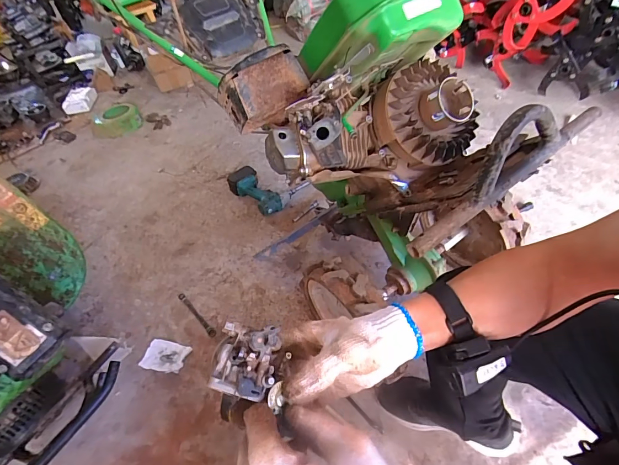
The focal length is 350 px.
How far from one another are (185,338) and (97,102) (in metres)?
2.179

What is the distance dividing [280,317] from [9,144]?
2.114m

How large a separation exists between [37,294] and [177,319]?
36.0 centimetres

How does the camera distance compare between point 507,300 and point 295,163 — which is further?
point 295,163

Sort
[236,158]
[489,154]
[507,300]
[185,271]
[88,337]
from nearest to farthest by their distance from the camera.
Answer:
[507,300], [489,154], [88,337], [185,271], [236,158]

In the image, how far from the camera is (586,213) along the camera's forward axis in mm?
1127

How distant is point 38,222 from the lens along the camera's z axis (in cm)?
90.2

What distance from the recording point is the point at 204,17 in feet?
3.359

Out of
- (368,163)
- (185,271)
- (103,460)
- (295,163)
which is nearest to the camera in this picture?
(295,163)

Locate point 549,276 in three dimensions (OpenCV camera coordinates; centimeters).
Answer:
(25.6, 4.8, 37.1)

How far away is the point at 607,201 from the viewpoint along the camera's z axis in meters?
1.151

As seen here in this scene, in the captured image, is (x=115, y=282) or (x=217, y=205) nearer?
(x=115, y=282)

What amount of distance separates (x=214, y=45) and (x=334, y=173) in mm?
748

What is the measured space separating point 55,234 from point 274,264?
0.621 meters

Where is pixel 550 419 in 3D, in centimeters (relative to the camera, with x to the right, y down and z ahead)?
(52.2, 40.4, 74.9)

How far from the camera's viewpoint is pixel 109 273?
4.190ft

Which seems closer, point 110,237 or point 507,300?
point 507,300

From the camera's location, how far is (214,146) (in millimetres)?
1796

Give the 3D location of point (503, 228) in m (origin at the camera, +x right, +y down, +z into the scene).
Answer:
(0.449, -0.010, 0.803)

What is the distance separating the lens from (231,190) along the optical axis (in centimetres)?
149.3

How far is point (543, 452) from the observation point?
0.718 metres

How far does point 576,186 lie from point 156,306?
1.494m

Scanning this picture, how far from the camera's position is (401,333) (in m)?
0.352
